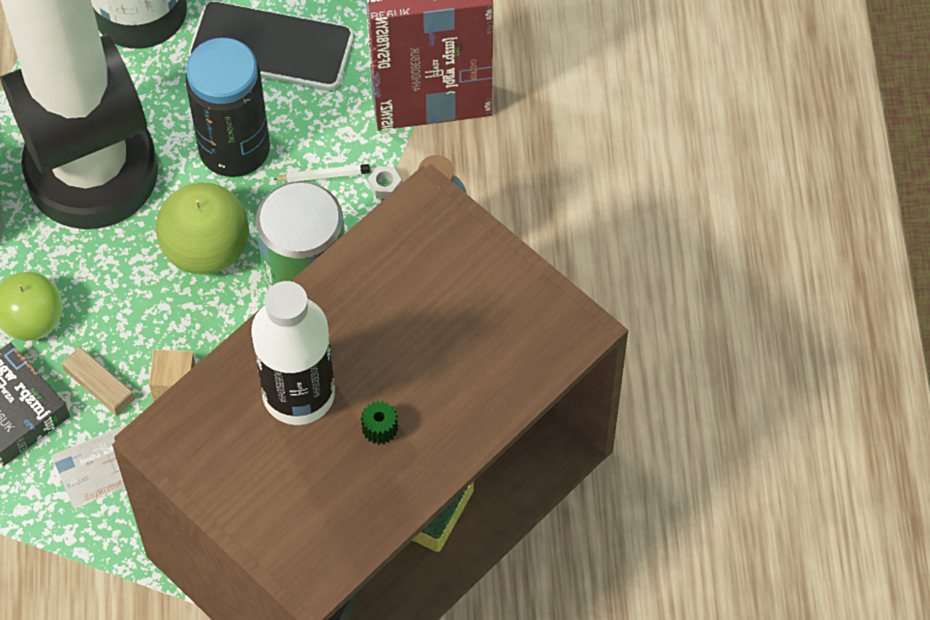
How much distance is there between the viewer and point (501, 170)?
7.390 feet

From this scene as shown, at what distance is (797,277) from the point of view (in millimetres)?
2202

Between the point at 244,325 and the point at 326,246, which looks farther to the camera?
the point at 326,246

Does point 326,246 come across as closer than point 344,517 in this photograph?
No

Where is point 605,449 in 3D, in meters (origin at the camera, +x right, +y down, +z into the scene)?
(0.119, 0.118, 2.102)

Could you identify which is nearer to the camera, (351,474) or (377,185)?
(351,474)

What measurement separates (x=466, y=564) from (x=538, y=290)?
26.6cm

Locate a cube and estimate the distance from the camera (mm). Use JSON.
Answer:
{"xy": [169, 369], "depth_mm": 2123}

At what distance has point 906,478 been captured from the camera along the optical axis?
83.19 inches

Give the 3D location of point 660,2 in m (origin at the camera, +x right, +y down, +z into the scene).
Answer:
(0.183, -0.288, 2.336)

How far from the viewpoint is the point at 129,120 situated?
212.4cm

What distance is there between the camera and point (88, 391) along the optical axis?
214.7 centimetres

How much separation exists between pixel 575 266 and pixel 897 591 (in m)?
0.401

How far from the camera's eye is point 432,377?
190.3 centimetres

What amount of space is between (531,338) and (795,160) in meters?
0.449

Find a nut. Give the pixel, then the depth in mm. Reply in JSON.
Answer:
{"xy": [384, 174], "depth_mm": 2241}

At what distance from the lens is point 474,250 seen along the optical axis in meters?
1.953

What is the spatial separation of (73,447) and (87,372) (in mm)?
65

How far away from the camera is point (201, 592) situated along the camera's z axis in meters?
2.006
